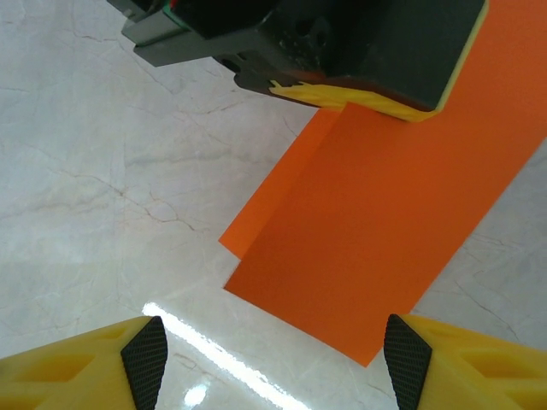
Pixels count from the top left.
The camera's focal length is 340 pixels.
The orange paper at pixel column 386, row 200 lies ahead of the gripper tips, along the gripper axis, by 4.3 centimeters.
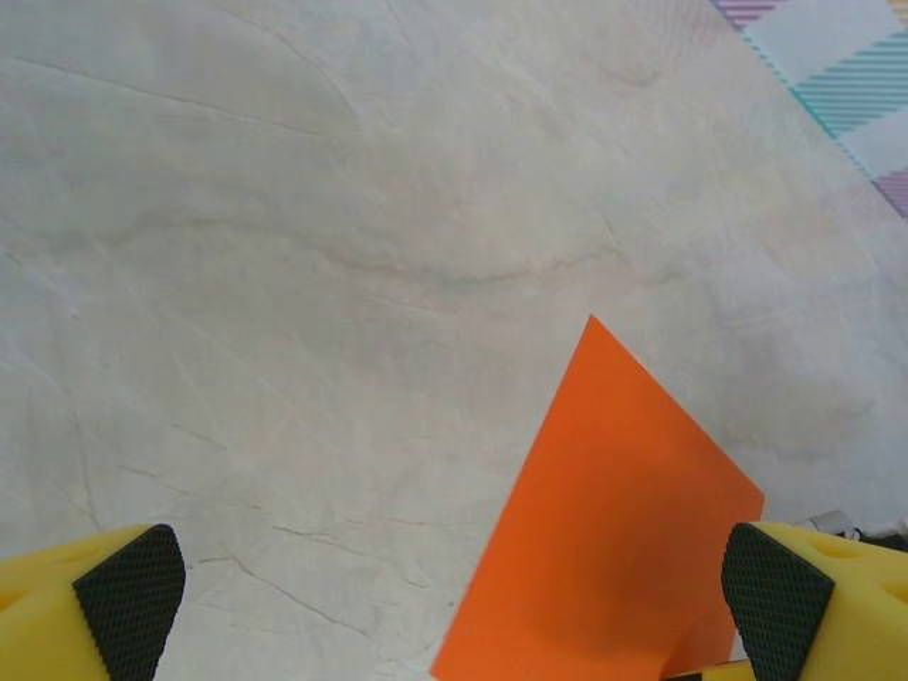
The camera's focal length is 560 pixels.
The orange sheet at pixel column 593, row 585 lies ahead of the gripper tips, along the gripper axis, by 12.4 centimeters.
